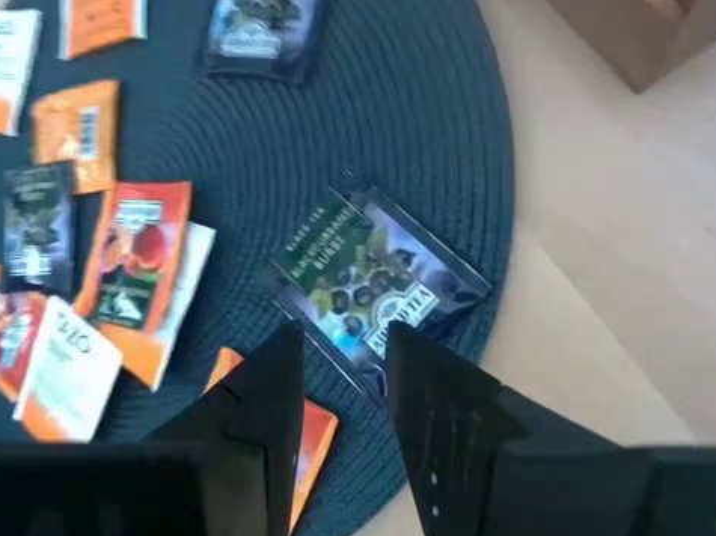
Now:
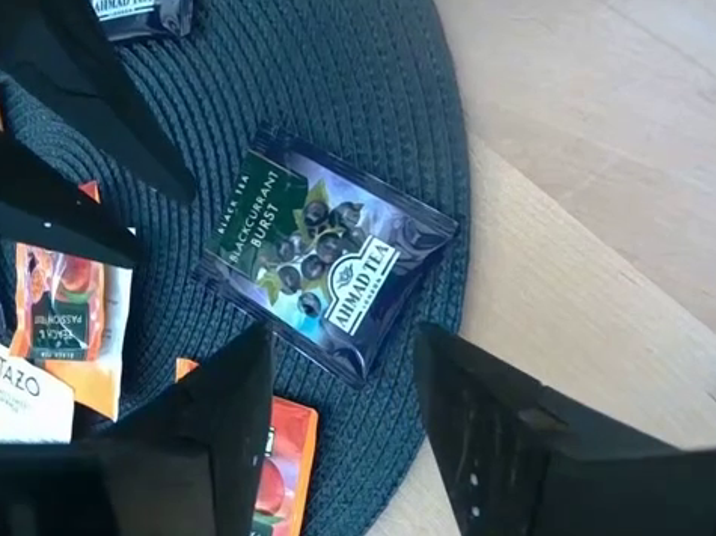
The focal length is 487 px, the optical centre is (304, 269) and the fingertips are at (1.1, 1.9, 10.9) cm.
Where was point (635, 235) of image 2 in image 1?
[631, 327]
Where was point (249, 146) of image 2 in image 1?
[329, 185]
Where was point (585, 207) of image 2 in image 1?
[597, 295]
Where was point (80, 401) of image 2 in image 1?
[126, 366]
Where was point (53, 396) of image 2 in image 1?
[101, 356]
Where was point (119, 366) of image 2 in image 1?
[171, 343]
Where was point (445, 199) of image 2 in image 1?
[485, 265]
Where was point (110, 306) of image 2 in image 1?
[176, 290]
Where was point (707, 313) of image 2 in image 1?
[676, 402]
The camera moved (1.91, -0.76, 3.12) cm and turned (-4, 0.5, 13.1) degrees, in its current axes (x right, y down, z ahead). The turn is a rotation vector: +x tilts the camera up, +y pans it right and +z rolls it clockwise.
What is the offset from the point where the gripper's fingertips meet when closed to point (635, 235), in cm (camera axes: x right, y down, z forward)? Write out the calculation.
Match in image 1: (631, 327)
Lens distortion: small
Without the rotation = (631, 327) rotated by (4, -0.5, -13.1) degrees = (625, 218)
Disparity in y = 218 - 235 = -17 px
Pixels from centre = 218 - 269 = -51 px
Depth = (focal length · move down - pixels from centre · move ahead) / disparity = (487 · (-0.76) - (-51) · 3.12) / (-17) = (-370.12 - (-159.12)) / (-17) = -211 / (-17) = 12.4 cm
Right of the camera = (x - centre x) · depth / focal length = (635 - 304) · 12.4 / 487 = 8.4 cm
Down from the camera = (y - centre y) · depth / focal length = (235 - 269) · 12.4 / 487 = -0.9 cm
From the fingertips = (right, down, depth) - fingertips = (8.4, -0.9, 12.4) - (1.1, 1.9, 10.9) = (7.3, -2.8, 1.5) cm
Between the fingers? no
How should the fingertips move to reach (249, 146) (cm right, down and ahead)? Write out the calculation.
Match in image 1: (329, 185)
Lens distortion: small
Without the rotation = (329, 185) rotated by (4, -0.5, -13.1) degrees = (301, 147)
Disparity in x = 301 - 249 = 52 px
Pixels from centre = 301 - 304 = -3 px
Depth = (focal length · move right - pixels from centre · move ahead) / disparity = (487 · 1.91 - (-3) · 3.12) / 52 = (930.17 - (-9.36)) / 52 = 939.53 / 52 = 18.1 cm
Right of the camera = (x - centre x) · depth / focal length = (249 - 304) · 18.1 / 487 = -2.0 cm
Down from the camera = (y - centre y) · depth / focal length = (146 - 269) · 18.1 / 487 = -4.6 cm
From the fingertips = (right, down, depth) - fingertips = (-2.0, -4.6, 18.1) - (1.1, 1.9, 10.9) = (-3.1, -6.5, 7.2) cm
Between the fingers? no
